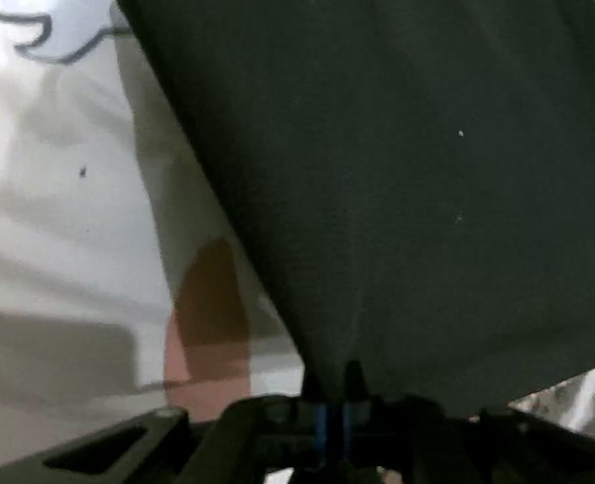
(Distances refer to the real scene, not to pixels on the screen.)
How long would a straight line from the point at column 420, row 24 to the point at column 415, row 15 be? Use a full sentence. The point at column 420, row 24 and the point at column 415, row 15 are 0.5 cm apart.
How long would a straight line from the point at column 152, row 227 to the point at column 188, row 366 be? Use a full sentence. The point at column 152, row 227 and the point at column 188, row 366 are 5.8 cm apart.
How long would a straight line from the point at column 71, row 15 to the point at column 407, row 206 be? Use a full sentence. The point at column 71, row 15 and the point at column 407, row 206 are 16.1 cm apart.
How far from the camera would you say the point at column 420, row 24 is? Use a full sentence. From the lens, the point at column 420, row 24 is about 22.6 cm away.
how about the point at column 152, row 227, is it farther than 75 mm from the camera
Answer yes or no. Yes.
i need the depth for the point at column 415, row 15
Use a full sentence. The point at column 415, row 15 sits 22.5 cm from the camera.
